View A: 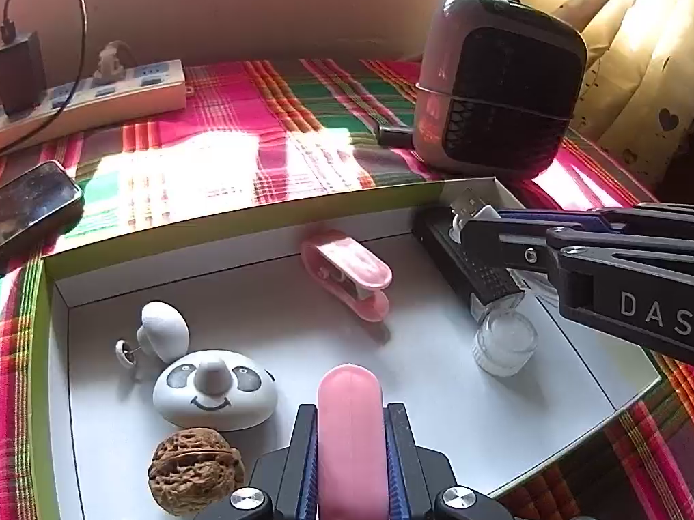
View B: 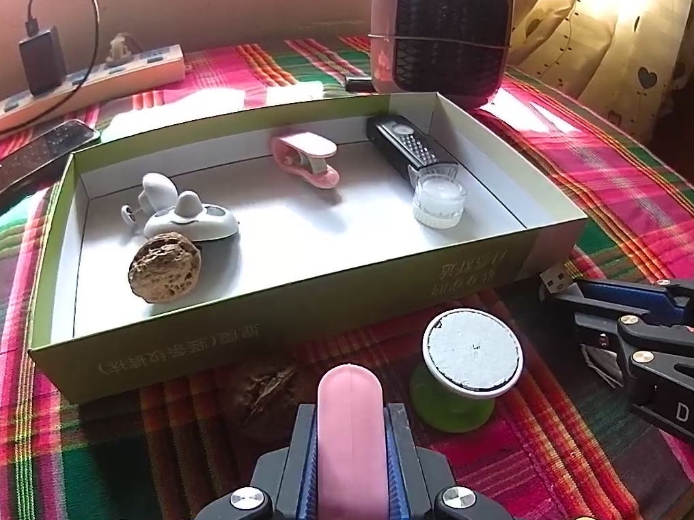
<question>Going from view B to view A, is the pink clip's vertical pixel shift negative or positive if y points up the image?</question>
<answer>negative</answer>
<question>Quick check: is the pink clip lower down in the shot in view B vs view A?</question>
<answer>no</answer>
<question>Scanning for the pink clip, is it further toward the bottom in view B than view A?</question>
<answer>no</answer>
